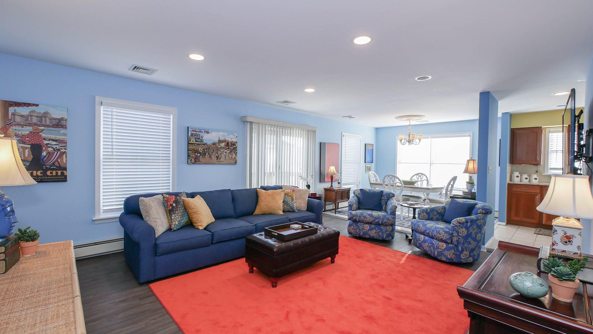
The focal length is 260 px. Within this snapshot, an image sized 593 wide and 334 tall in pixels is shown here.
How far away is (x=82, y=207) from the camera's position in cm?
351

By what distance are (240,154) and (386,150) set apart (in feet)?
18.3

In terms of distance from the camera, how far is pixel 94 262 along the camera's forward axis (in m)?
3.47

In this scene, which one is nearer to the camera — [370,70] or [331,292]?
[331,292]

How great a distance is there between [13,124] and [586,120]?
21.0 ft

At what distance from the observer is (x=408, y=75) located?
3554mm

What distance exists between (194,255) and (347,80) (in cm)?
311

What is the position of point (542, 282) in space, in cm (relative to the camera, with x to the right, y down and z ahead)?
(124, 58, 135)

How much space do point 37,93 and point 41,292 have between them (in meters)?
2.94

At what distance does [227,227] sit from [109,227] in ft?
5.68

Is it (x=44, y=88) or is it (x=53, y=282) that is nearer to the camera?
(x=53, y=282)

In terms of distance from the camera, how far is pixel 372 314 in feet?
7.97

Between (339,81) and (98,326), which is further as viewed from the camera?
(339,81)

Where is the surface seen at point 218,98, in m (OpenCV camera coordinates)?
(-1.45, -1.28, 4.90)

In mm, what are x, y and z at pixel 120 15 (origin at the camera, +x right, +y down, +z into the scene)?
(-1427, -1224, 2120)

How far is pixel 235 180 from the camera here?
5187mm

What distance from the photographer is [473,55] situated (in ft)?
9.31

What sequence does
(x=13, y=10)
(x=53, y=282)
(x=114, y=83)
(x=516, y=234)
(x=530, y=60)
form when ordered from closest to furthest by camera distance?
(x=53, y=282) < (x=13, y=10) < (x=530, y=60) < (x=114, y=83) < (x=516, y=234)

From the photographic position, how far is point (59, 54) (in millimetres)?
2948

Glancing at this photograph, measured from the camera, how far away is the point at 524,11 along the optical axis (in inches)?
78.9

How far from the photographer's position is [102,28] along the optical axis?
2.33m

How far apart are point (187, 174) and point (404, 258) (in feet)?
12.1

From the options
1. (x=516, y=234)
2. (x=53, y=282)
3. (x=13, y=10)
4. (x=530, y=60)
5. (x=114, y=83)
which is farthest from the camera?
(x=516, y=234)
